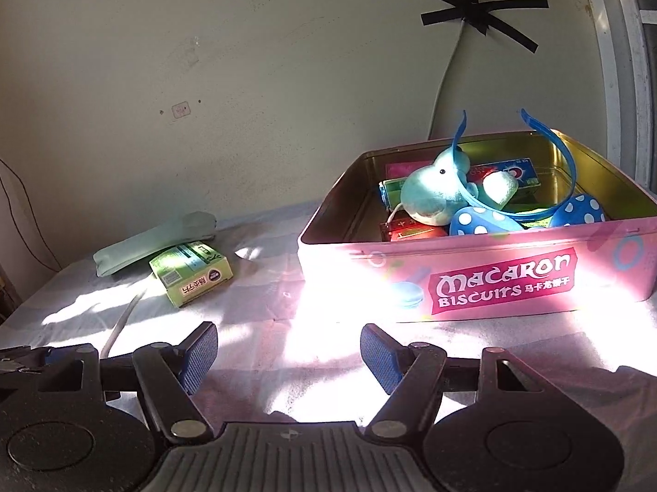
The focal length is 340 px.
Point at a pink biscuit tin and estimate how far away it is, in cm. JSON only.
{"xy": [568, 268], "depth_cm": 17.1}
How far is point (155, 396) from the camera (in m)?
0.07
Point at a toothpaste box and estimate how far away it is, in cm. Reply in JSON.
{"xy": [189, 270], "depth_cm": 37.9}
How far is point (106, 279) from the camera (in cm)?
51.4
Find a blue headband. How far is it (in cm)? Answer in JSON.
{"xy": [535, 125], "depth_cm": 25.7}
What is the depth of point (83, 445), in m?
0.04
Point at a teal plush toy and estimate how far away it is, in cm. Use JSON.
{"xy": [432, 197], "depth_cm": 27.9}
